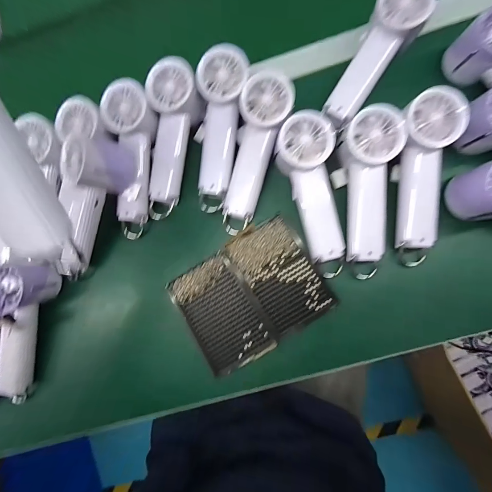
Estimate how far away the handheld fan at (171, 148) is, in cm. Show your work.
Opposite edges: (162, 58), (168, 215)
Physical span ~ 21.9 cm
Span in pixels = sqrt((168 - 162)**2 + (215 - 58)**2) = 157 px
Focal length ~ 260 px
Distance = focal length * physical span / span in pixels = 260 * 21.9 / 157 = 36.3 cm
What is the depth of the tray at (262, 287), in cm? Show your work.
Opposite edges: (191, 333), (311, 258)
Physical span ~ 18.1 cm
Span in pixels = sqrt((311 - 191)**2 + (333 - 258)**2) = 142 px
Distance = focal length * physical span / span in pixels = 260 * 18.1 / 142 = 33.1 cm
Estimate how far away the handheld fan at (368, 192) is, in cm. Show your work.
Opposite edges: (389, 104), (355, 278)
Physical span ~ 21.9 cm
Span in pixels = sqrt((389 - 355)**2 + (278 - 104)**2) = 177 px
Distance = focal length * physical span / span in pixels = 260 * 21.9 / 177 = 32.2 cm
